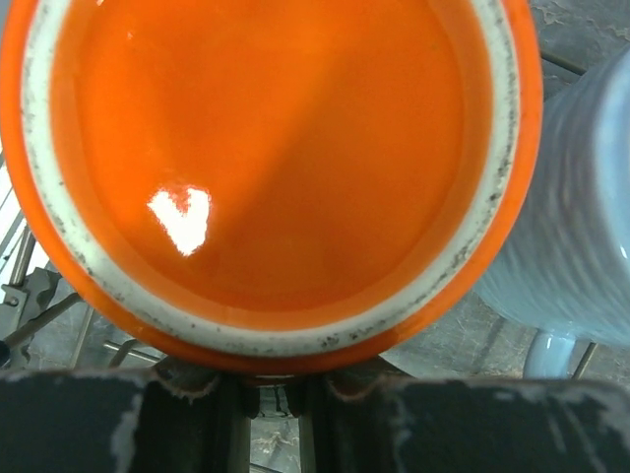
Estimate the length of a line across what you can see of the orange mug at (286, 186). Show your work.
True size ~ 9.4 cm
Edges: (15, 186), (527, 186)
Apparent size = 527 - 15 = 512 px
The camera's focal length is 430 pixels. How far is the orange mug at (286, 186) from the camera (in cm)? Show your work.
Distance = focal length * true size / apparent size = 430 * 9.4 / 512 = 7.9 cm
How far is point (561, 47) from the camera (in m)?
0.219
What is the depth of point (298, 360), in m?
0.077
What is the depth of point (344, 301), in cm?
8.4
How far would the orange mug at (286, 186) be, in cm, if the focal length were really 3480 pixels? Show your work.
Distance = focal length * true size / apparent size = 3480 * 9.4 / 512 = 63.9 cm
